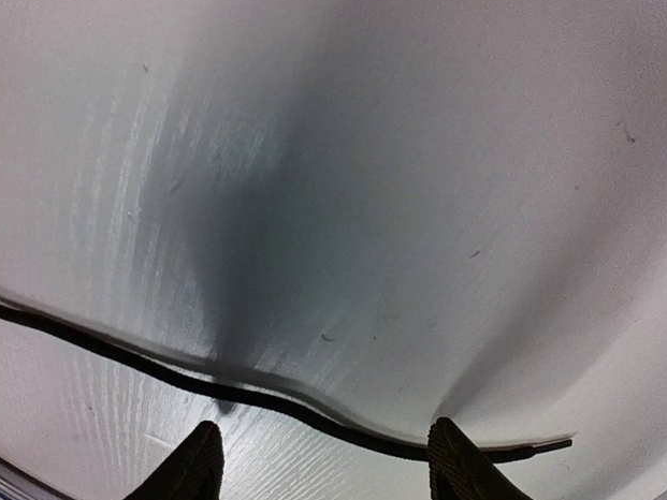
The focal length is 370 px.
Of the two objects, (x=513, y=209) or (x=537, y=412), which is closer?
(x=513, y=209)

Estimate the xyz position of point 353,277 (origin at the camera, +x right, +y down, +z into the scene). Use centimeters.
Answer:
(0.4, 0.5, 7.2)

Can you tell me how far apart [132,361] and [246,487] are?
7.6 centimetres

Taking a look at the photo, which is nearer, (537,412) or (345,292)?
(345,292)

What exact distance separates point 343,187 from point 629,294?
8.1cm

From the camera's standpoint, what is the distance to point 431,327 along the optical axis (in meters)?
0.079

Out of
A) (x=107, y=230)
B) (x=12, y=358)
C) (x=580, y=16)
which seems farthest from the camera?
(x=12, y=358)

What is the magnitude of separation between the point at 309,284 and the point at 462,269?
0.101 ft

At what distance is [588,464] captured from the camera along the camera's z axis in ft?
0.412

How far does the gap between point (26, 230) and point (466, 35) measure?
3.96 inches

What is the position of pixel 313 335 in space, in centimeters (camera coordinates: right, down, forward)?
(-0.4, 1.9, 8.0)

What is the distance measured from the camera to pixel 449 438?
78 millimetres

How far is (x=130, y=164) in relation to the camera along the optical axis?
0.061m

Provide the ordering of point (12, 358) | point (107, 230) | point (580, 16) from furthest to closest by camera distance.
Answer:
point (12, 358) > point (107, 230) > point (580, 16)

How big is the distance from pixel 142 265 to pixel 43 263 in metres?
0.031

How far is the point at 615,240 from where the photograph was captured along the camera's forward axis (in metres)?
0.068

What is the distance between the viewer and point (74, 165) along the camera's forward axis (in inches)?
2.37

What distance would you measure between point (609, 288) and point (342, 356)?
6.9 centimetres

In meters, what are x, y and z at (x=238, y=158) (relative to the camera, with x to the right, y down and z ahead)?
(-0.016, -0.016, 0.061)

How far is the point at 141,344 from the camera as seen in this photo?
83mm

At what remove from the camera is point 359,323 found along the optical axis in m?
0.078

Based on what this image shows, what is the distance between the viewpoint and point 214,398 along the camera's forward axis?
0.093 meters
